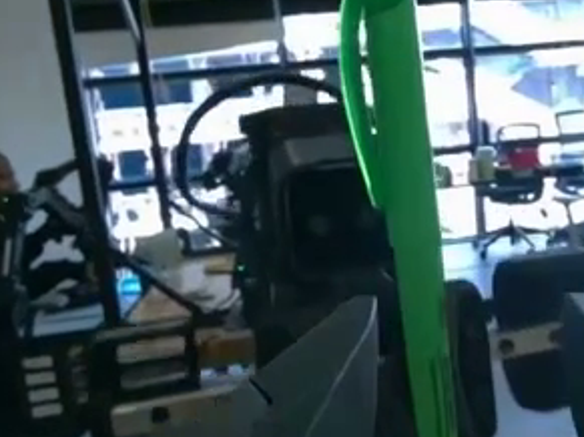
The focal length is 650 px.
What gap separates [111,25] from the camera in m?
4.298

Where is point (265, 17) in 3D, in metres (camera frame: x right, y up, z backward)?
(-0.159, 1.382, -4.593)

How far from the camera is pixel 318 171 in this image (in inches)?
9.10

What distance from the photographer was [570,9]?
4453mm

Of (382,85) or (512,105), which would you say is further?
(512,105)

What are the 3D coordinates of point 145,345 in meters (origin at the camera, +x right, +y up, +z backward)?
(-0.046, -0.041, -0.224)

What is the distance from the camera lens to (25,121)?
4049 mm

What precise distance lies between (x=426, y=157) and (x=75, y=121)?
174.9 cm

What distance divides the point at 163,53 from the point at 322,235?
4596mm

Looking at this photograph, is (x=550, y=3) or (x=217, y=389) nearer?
(x=217, y=389)

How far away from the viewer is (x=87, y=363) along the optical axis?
22.1 cm

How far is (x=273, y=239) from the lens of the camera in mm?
242

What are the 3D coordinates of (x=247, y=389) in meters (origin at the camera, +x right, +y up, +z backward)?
(-0.004, -0.019, -0.073)

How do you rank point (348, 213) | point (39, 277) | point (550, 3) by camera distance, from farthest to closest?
point (550, 3), point (39, 277), point (348, 213)

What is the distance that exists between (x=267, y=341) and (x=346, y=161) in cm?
6.9

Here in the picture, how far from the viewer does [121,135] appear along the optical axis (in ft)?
13.382

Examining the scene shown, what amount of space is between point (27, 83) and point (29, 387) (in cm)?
267.3

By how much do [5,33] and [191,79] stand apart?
1.077 meters

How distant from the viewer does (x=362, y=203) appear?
23.6 cm

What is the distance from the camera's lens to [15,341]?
178.8cm

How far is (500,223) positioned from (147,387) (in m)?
4.672

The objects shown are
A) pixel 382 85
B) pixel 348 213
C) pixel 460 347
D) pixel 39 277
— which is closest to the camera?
pixel 382 85

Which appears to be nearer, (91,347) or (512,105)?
(91,347)
